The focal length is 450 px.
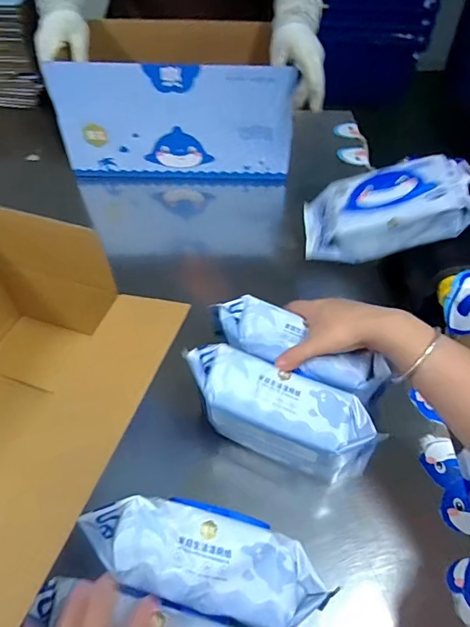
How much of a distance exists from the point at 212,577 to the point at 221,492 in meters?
0.267

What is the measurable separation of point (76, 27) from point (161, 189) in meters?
0.313

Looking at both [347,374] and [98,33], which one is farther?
[98,33]

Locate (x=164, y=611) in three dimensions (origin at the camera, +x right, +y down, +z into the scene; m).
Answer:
(-0.053, 0.224, 0.339)

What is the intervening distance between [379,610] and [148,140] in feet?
2.642

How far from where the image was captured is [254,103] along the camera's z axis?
2.646ft

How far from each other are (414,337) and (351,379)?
0.275ft

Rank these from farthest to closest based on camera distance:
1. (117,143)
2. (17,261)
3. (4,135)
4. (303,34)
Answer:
(4,135) → (117,143) → (303,34) → (17,261)

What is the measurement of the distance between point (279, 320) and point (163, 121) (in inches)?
19.83

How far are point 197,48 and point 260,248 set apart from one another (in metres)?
0.429

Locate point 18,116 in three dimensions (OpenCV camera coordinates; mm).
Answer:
(-598, -544, 1245)

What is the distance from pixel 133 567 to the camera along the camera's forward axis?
360mm

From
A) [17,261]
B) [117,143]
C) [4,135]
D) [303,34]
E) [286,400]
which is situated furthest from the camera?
[4,135]

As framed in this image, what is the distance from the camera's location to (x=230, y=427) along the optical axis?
49.5 centimetres

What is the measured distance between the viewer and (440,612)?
0.463 m

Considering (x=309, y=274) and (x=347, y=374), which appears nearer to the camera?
(x=347, y=374)

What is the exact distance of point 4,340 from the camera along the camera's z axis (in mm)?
625

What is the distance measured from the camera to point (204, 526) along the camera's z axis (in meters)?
0.380

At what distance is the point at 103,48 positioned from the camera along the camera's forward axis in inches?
35.76

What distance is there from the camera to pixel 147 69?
2.464ft

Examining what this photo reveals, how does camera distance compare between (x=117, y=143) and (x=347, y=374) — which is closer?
(x=347, y=374)

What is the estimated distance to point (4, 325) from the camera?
2.063 ft

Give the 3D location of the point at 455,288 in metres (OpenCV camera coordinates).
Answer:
(0.281, -0.033, 0.576)
